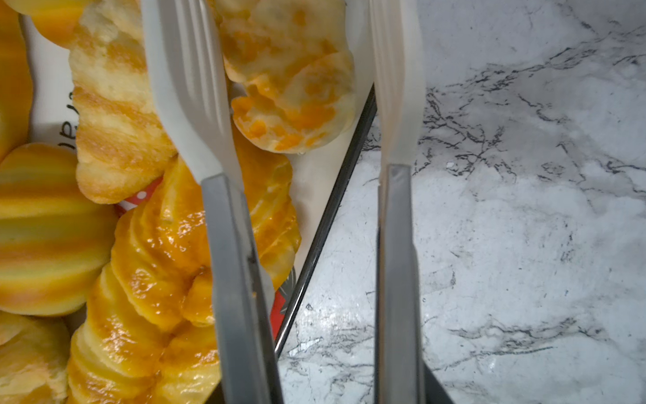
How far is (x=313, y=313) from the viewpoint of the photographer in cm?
20.0

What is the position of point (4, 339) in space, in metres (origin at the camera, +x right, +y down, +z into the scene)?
(-0.172, 0.069, 0.169)

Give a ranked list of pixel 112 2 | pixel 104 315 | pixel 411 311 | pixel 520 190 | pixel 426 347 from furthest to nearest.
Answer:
pixel 426 347, pixel 520 190, pixel 104 315, pixel 112 2, pixel 411 311

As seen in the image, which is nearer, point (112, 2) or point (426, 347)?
point (112, 2)

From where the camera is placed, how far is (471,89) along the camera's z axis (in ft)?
0.566

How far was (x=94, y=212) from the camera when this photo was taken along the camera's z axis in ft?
0.560

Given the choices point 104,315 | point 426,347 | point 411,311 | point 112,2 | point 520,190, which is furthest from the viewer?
point 426,347

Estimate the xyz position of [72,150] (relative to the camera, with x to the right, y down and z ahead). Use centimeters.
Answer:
(-15.0, -2.9, 18.4)

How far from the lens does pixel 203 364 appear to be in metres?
0.165

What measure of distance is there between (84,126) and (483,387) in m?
0.278

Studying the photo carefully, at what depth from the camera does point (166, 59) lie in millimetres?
68

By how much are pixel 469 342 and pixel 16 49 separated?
1.030 feet

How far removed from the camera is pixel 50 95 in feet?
0.589

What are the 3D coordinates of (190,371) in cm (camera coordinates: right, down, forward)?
(-7.2, 8.6, 16.7)

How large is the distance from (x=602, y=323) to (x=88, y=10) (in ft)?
1.091

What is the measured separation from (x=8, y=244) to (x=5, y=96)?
3.00 inches

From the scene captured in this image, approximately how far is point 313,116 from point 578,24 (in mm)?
164

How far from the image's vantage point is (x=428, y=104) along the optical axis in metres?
0.175

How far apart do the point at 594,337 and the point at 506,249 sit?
3.36 inches

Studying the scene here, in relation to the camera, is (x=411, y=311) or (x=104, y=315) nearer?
(x=411, y=311)

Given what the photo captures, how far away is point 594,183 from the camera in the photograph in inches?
7.04

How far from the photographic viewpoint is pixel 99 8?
13.2 cm

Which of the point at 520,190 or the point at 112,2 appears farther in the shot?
the point at 520,190
